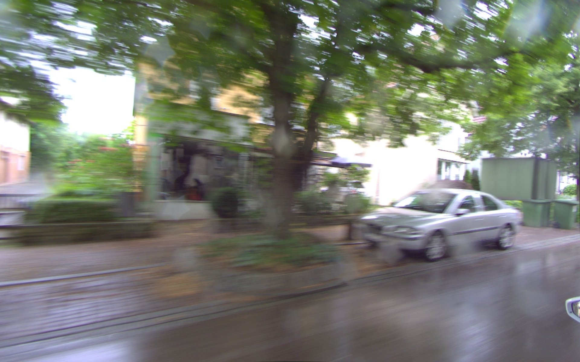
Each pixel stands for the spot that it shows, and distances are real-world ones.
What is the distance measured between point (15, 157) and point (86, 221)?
21634 millimetres

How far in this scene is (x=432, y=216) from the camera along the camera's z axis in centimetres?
611

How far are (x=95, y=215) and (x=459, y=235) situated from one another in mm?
8233

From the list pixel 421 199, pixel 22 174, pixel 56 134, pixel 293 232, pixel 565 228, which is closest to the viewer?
pixel 293 232

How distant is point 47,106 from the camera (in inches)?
238

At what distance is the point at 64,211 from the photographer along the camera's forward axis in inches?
262

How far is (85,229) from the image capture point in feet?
21.5

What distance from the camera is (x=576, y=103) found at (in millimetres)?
13785

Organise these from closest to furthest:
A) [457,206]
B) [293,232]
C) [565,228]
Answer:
[293,232] → [457,206] → [565,228]

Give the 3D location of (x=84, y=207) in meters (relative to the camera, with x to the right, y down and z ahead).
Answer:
(-4.76, 0.55, 6.82)

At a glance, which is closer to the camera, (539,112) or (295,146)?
(295,146)

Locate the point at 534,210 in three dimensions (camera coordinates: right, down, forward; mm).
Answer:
(9167, 983, 11272)

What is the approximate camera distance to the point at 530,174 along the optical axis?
27.3m

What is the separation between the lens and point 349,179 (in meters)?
11.0

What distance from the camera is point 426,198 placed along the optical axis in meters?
8.44

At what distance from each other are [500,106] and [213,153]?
12.2 m

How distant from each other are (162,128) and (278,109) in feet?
18.5

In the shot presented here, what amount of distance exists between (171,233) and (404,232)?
5529 millimetres

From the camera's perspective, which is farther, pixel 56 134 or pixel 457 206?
pixel 56 134

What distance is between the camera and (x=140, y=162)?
8.14 metres

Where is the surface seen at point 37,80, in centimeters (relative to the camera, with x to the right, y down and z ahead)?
(-383, -148, 446)

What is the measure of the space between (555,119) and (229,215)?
15195mm

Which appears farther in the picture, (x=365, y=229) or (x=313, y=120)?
(x=365, y=229)
